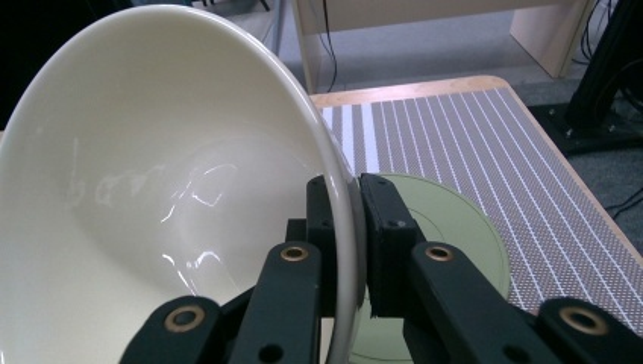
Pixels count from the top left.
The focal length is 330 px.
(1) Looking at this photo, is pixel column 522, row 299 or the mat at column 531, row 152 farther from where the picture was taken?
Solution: the mat at column 531, row 152
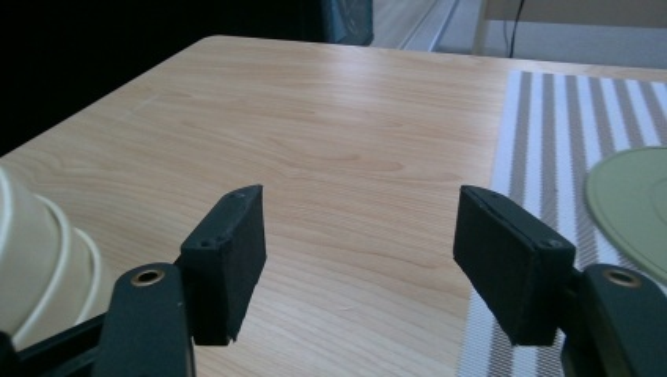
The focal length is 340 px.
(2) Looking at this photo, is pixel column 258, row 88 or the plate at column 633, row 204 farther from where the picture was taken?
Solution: pixel column 258, row 88
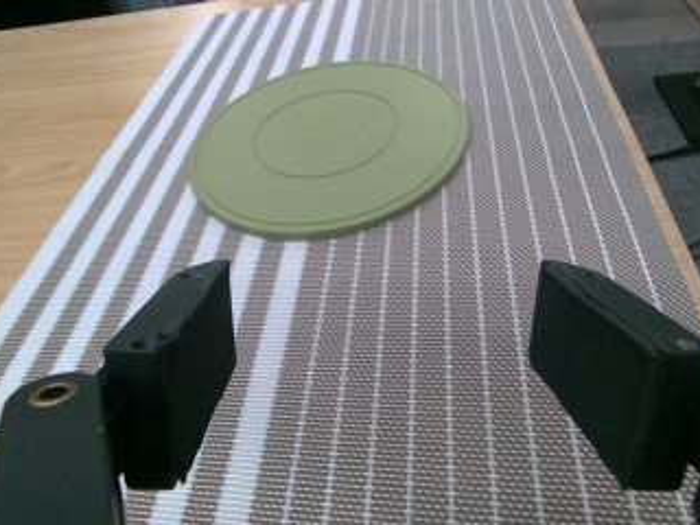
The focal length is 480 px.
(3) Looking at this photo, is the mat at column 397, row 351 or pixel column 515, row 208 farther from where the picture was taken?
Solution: pixel column 515, row 208
